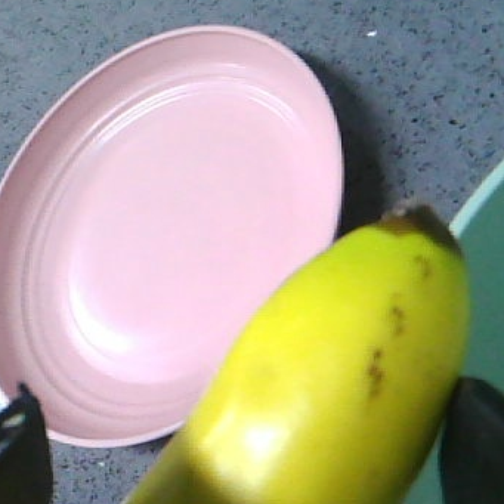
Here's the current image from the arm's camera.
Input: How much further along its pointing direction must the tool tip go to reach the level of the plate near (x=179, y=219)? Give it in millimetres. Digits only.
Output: 226
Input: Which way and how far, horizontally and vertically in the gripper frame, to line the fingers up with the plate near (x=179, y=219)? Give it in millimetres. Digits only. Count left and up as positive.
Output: (20, -37)
